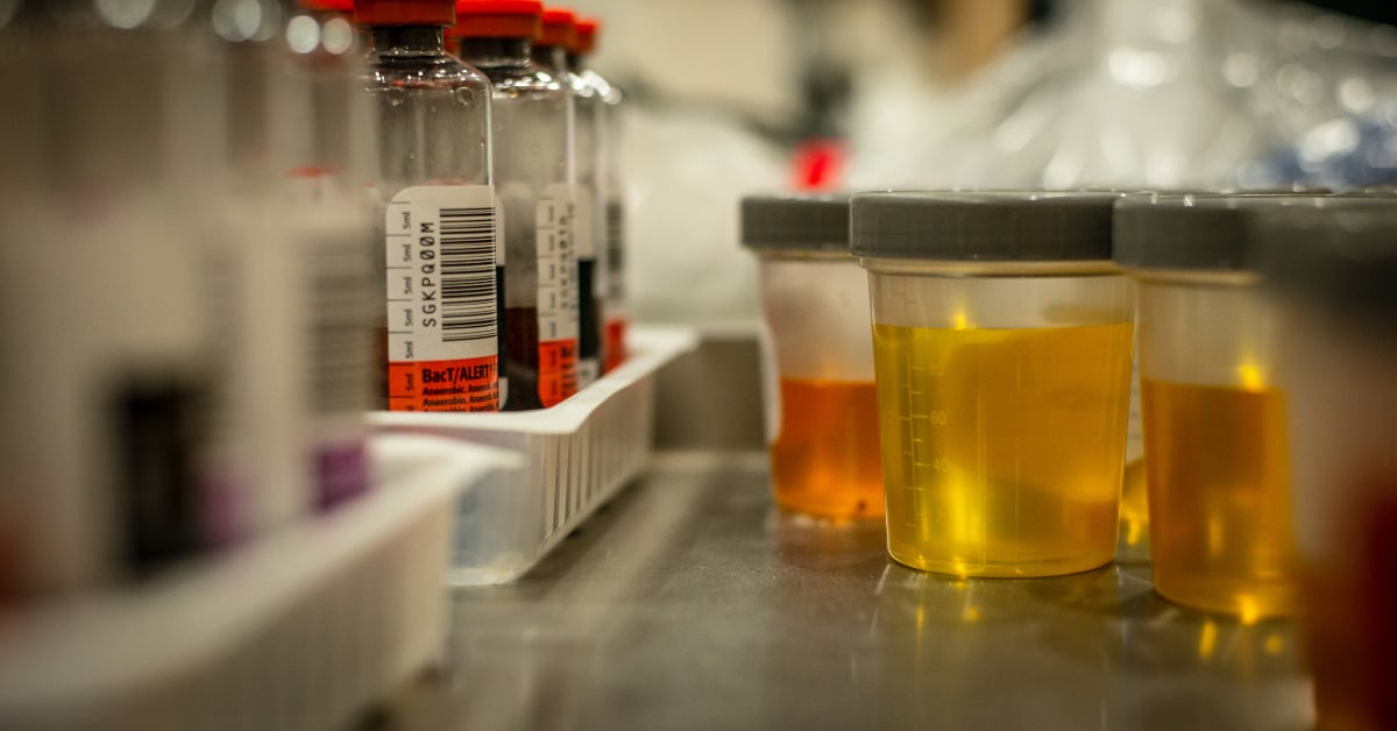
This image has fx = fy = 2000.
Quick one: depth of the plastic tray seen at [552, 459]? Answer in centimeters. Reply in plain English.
The z-distance from the camera to the plastic tray seen at [552, 459] is 55.5 centimeters.
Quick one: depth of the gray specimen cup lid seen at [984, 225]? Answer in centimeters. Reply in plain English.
The z-distance from the camera to the gray specimen cup lid seen at [984, 225] is 50.1 centimeters.
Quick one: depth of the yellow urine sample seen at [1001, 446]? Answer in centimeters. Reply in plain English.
The z-distance from the camera to the yellow urine sample seen at [1001, 446] is 51.8 centimeters.
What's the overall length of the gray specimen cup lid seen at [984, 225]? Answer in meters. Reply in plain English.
Along its longest axis, the gray specimen cup lid seen at [984, 225] measures 0.065 meters.
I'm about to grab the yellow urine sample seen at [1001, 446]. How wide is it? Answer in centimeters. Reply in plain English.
Measured across, the yellow urine sample seen at [1001, 446] comes to 6.4 centimeters.
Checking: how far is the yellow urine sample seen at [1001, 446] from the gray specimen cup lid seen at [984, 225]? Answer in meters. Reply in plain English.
A straight line from the yellow urine sample seen at [1001, 446] to the gray specimen cup lid seen at [984, 225] would be 0.059 meters long.
